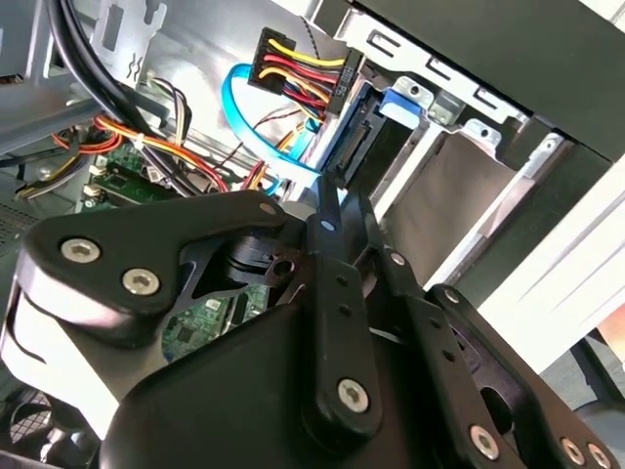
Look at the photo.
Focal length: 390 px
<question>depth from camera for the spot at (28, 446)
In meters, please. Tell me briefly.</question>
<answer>Seen from the camera, the spot at (28, 446) lies at a depth of 0.309 m.</answer>
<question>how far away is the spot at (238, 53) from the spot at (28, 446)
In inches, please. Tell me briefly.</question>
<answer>The spot at (28, 446) and the spot at (238, 53) are 14.0 in apart.</answer>
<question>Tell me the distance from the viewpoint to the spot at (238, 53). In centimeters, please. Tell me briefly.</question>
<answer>From where the picture was taken, the spot at (238, 53) is about 29.6 cm away.</answer>
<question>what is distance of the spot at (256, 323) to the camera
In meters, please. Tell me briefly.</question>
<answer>Along the camera's viewing axis, the spot at (256, 323) is 0.080 m out.</answer>
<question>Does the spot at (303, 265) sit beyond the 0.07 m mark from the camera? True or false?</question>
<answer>True.</answer>
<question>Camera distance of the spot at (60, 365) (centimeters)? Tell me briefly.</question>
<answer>The spot at (60, 365) appears at a camera distance of 7.0 cm.</answer>
